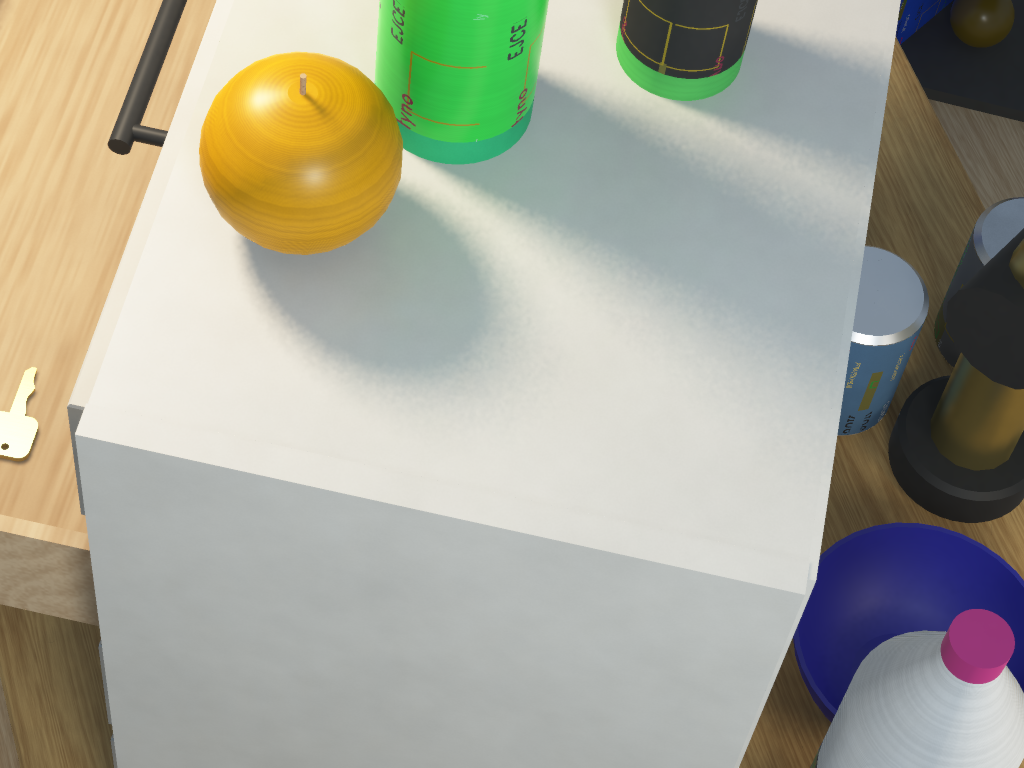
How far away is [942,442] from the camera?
1430 mm

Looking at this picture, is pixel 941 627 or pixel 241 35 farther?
pixel 941 627

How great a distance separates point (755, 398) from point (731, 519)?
0.059 meters

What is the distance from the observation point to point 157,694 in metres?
1.100

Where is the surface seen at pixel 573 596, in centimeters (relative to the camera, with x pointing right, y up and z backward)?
(2.5, -8.5, -94.3)

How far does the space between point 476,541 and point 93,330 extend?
350mm

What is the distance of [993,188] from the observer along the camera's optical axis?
8.673ft

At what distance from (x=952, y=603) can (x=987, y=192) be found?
4.321ft

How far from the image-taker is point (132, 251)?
0.987 m

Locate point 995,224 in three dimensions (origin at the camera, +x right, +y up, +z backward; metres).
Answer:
(0.297, 0.098, -1.442)

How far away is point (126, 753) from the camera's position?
3.821 feet

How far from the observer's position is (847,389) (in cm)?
143.0

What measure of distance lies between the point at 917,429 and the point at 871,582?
0.108 meters

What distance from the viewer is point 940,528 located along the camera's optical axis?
1380mm

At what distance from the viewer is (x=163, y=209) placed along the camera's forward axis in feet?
3.213

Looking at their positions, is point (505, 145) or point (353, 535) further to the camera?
point (505, 145)

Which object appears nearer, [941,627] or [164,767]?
[164,767]

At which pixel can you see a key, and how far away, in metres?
(18, 423), 1.158 metres
